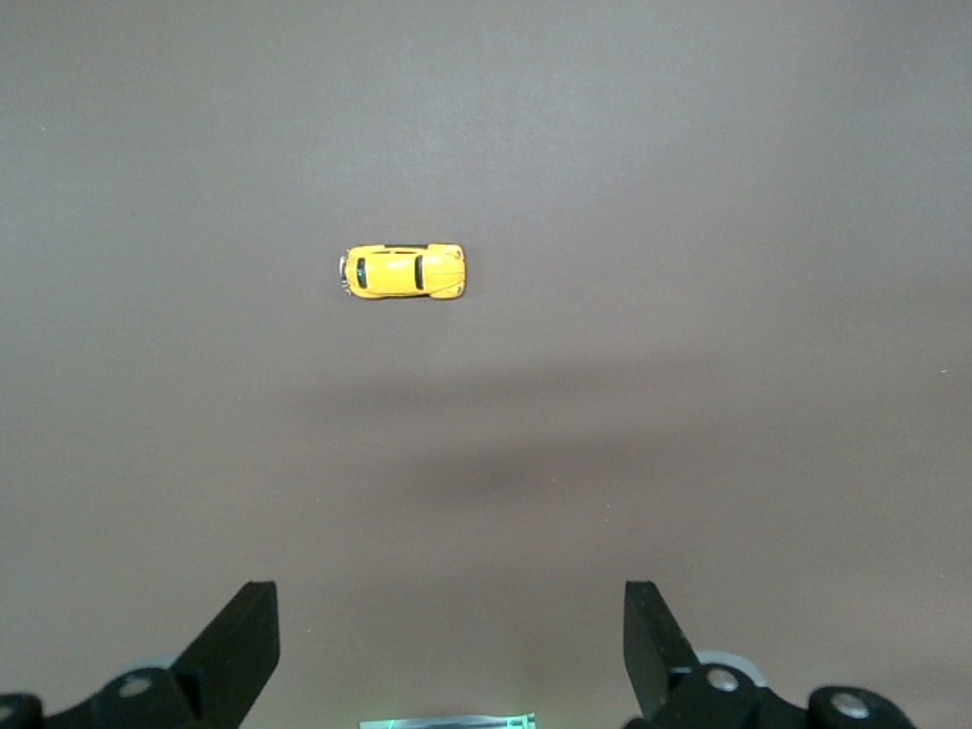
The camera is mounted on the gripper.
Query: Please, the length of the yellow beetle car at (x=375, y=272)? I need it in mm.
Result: Roughly 110 mm.
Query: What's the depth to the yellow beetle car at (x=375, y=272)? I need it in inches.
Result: Maybe 19.8 in.
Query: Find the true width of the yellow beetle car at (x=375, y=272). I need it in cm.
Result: About 4.5 cm across.
